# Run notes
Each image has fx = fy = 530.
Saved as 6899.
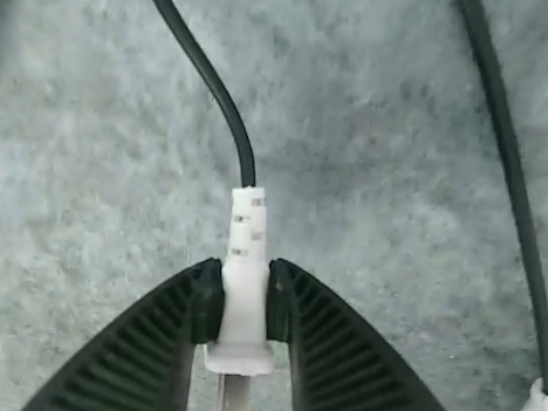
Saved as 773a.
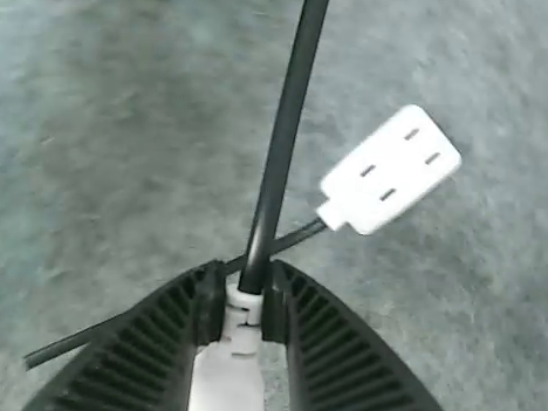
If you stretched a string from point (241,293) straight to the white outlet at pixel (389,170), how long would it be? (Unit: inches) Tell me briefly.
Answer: Straight line: 3.7 in.
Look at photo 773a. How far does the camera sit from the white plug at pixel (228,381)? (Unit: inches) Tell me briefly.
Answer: Around 5.3 in.
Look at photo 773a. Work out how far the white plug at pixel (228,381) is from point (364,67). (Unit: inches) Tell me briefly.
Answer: ~5.6 in
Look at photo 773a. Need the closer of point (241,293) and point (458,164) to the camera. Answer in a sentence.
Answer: That would be point (241,293).
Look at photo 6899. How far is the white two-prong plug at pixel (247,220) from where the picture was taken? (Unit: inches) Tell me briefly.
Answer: Approximately 5.0 in.
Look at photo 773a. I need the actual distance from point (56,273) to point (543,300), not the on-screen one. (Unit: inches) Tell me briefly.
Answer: About 8.1 in.
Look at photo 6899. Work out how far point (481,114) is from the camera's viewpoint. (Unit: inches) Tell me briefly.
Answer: Somewhere near 5.5 in.
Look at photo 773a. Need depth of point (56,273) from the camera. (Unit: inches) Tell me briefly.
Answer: 8.7 in from the camera.
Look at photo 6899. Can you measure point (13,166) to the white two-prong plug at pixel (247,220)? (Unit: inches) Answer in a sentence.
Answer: I get 2.9 in.
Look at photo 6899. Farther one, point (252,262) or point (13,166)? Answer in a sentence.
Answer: It's point (13,166).
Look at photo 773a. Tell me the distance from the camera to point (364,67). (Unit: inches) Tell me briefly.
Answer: Approximately 8.7 in.
